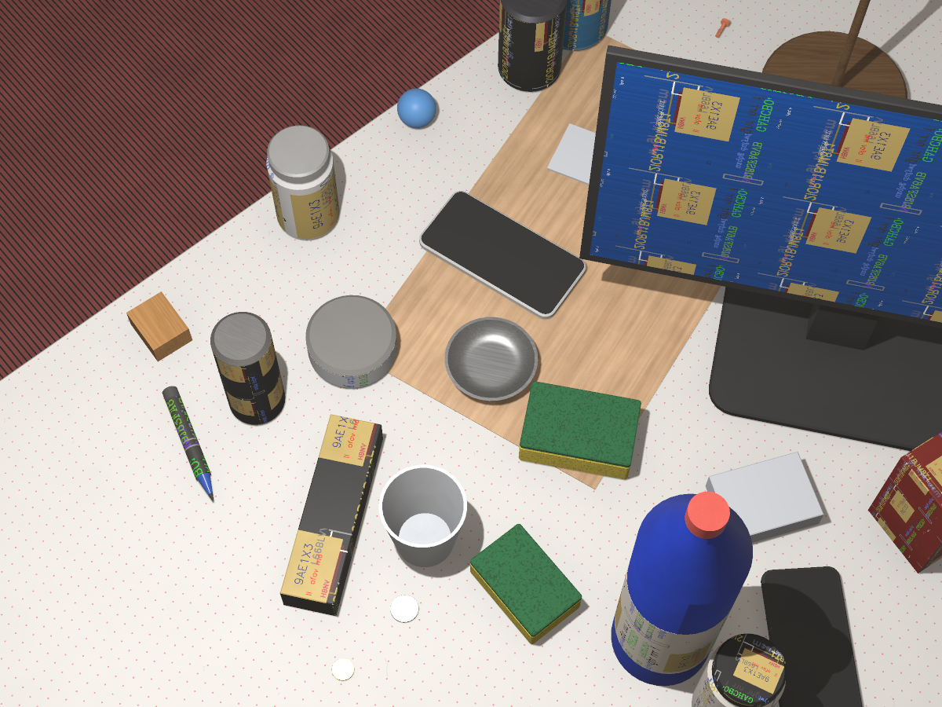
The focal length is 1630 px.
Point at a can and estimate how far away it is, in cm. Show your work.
Location: (352, 341)
Opposite edges: (351, 295), (351, 387)
Span in pixels = 387 − 295 = 92 px
Real span ≈ 8.8 cm
Depth = focal length × real span ÷ span in pixels = 1630 × 8.8 ÷ 92 = 155.9 cm
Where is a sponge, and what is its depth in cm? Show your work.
Location: (579, 430)
Opposite edges: (524, 420), (634, 440)
Span in pixels = √((634 − 524)² + (440 − 420)²) = 112 px
Real span ≈ 10.1 cm
Depth = focal length × real span ÷ span in pixels = 1630 × 10.1 ÷ 112 = 147.0 cm
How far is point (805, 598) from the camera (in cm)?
144.6
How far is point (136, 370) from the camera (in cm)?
155.1
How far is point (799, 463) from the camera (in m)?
1.484
